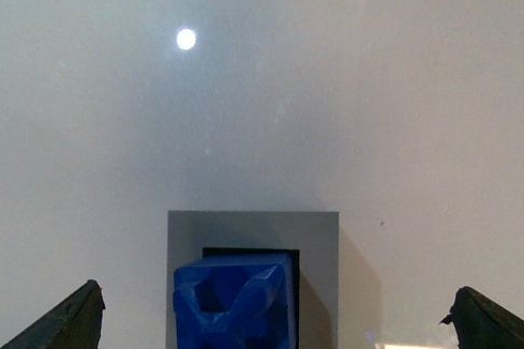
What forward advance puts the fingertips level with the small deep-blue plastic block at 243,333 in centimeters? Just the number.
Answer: 2.8
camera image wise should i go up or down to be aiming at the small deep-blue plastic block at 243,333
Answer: down
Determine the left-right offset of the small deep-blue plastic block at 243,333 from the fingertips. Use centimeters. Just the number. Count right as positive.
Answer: -0.8
